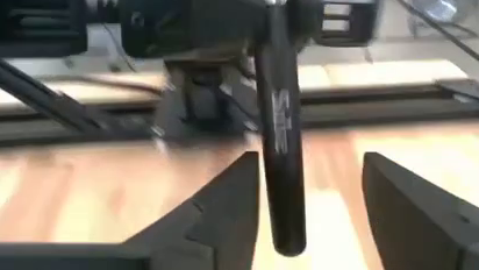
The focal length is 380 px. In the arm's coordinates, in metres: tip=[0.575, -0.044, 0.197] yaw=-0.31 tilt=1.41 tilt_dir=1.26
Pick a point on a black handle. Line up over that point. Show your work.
Black handle: at (276, 55)
Going straight down, the gripper lands at: (310, 167)
Offset right in the image ≈ -0.012 m
Offset up in the image ≈ 0.009 m
Image right, in the arm's axes = (cos(yaw), sin(yaw)) = (cos(-0.31), sin(-0.31)) = (0.952, -0.305)
Image up, in the arm's axes = (-sin(yaw), cos(yaw)) = (0.305, 0.952)
Move = offset right × image right + offset up × image up = -0.012 × (0.952, -0.305) + 0.009 × (0.305, 0.952) = (-0.009, 0.012) m
Goal = tip + move = (0.575, -0.044) + (-0.009, 0.012) = (0.566, -0.032) m
Length of the move = √((-0.009)² + 0.012²) = 0.015 m
Lined up before the move (within 0.02 m)? 0.015 < 0.02, so yes
